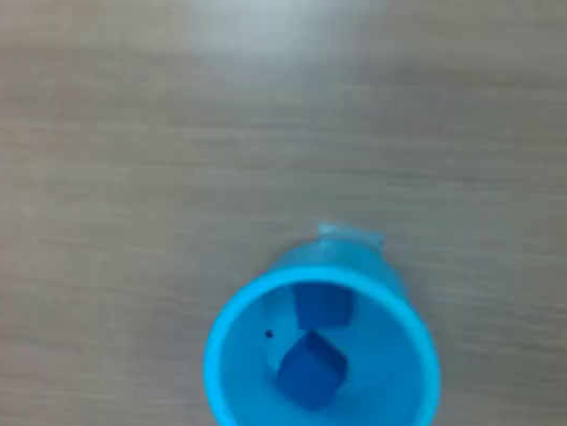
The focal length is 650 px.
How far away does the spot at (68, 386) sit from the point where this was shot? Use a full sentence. The spot at (68, 386) sits 14.9 inches from the camera.
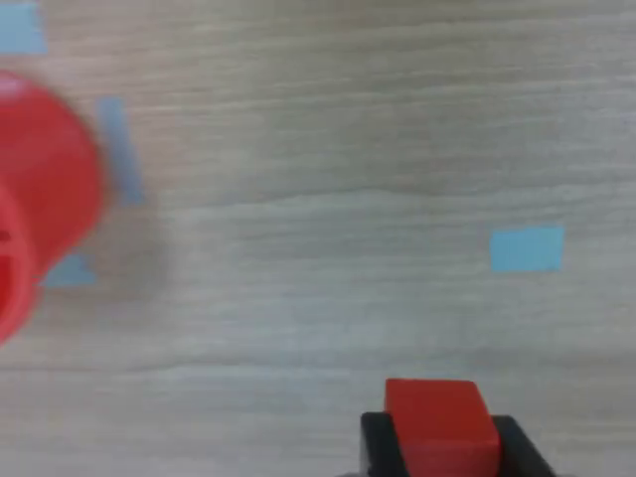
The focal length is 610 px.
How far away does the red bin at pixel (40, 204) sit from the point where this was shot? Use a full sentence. The red bin at pixel (40, 204) sits 7.6 inches from the camera.
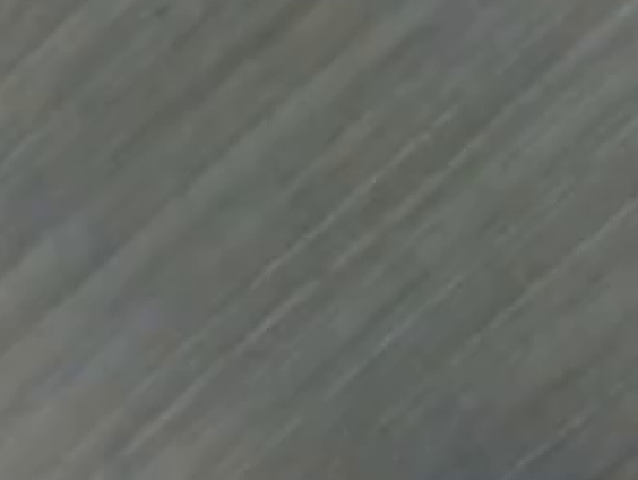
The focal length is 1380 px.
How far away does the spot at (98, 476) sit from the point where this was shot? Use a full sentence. The spot at (98, 476) sits 6.8 inches from the camera.
